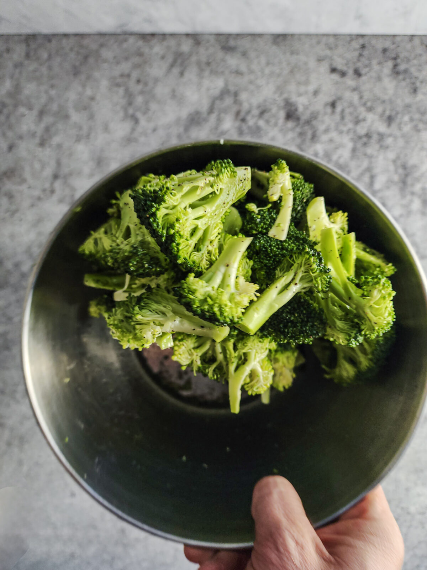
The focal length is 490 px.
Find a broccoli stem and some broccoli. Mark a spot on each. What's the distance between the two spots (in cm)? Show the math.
Broccoli stem: at (273, 299), depth ≈ 23.2 cm
Broccoli: at (152, 320), depth ≈ 23.3 cm
Offset in the image plane ≈ 5.8 cm
Depth offset = 23.3 - 23.2 = 0.1 cm
Distance = sqrt(offset in the image plane^2 + depth offset^2) = sqrt(5.8^2 + 0.1^2) = 5.8 cm
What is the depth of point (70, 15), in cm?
30.4
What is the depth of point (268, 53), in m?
0.312
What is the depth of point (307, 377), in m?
0.295
